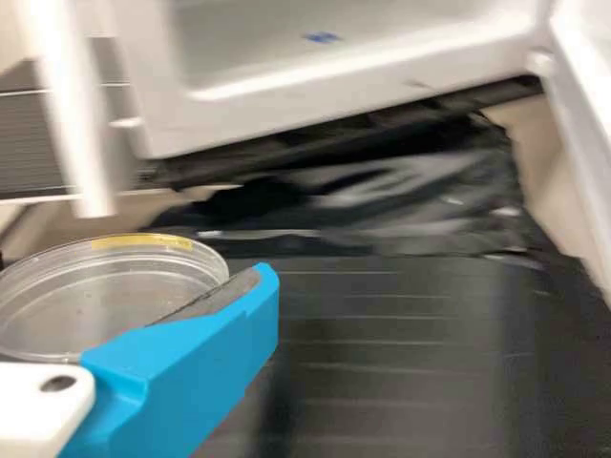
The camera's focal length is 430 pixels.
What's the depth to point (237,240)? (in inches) Roughly 13.3 inches.
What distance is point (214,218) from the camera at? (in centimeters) 35.5 centimeters from the camera.
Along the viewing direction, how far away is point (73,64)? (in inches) Approximately 9.5 inches.
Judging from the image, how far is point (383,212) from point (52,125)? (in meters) roughly 0.385 meters
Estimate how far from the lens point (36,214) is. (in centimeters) Estimated at 37.2 centimeters.
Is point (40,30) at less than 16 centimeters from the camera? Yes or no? no
